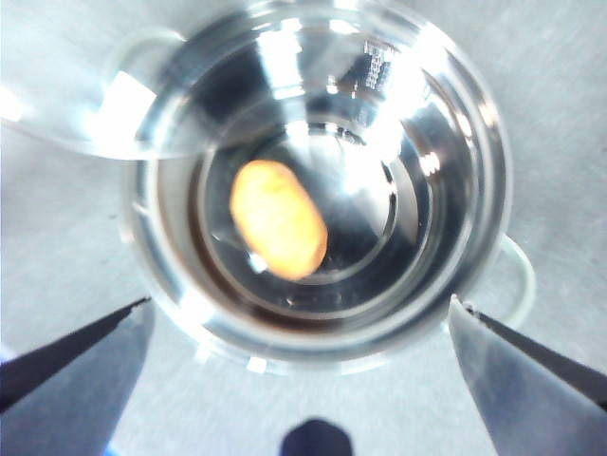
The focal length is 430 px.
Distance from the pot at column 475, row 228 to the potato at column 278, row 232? approximately 4.9 in
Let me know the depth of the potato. approximately 11.1 in
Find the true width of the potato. approximately 2.1 in
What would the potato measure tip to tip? approximately 3.6 in
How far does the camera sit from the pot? approximately 10.5 in
